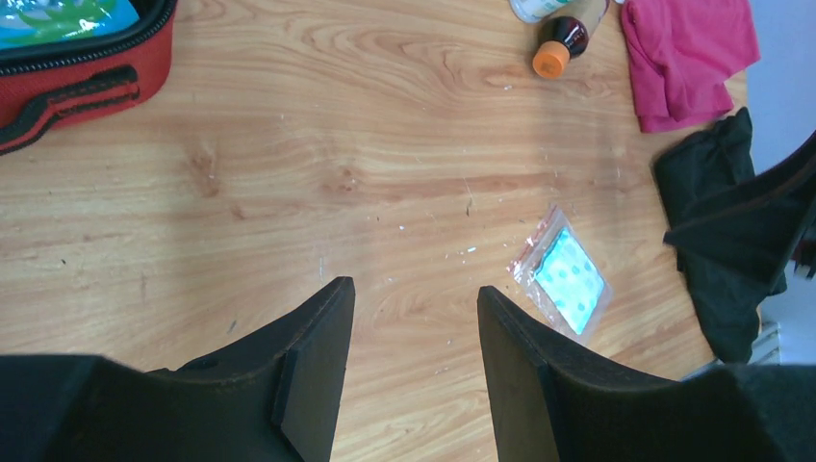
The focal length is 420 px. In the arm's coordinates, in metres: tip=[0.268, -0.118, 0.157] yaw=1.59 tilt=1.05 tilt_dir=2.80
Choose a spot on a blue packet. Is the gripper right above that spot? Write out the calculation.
Blue packet: pixel (38, 21)
Spot straight below the gripper: (299, 274)
Gap right in the image: about -0.123 m
Gap up in the image: about 0.097 m
Image right, in the arm's axes = (cos(yaw), sin(yaw)) = (cos(1.59), sin(1.59)) = (-0.019, 1.000)
Image up, in the arm's axes = (-sin(yaw), cos(yaw)) = (-1.000, -0.019)
Move = gap right * image right + gap up * image up = -0.123 * (-0.019, 1.000) + 0.097 * (-1.000, -0.019) = (-0.095, -0.125) m
New position = tip + move = (0.268, -0.118) + (-0.095, -0.125) = (0.173, -0.243) m
Length of the move = sqrt((-0.095)^2 + (-0.125)^2) = 0.157 m
Lined up (within 0.02 m)? 0.157 >= 0.02, so no
